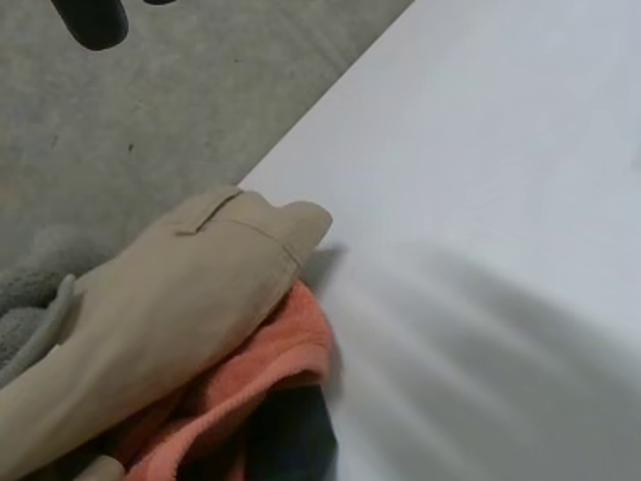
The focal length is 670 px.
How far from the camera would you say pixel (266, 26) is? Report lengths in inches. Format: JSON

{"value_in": 25.3}

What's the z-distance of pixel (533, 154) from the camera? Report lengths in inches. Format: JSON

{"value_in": 13.4}

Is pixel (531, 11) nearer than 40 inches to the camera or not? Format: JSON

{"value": true}

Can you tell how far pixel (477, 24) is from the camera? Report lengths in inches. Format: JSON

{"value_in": 20.1}

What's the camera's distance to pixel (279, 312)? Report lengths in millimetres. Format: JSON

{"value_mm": 363}

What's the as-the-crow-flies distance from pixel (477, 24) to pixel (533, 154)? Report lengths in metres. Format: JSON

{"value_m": 0.214}

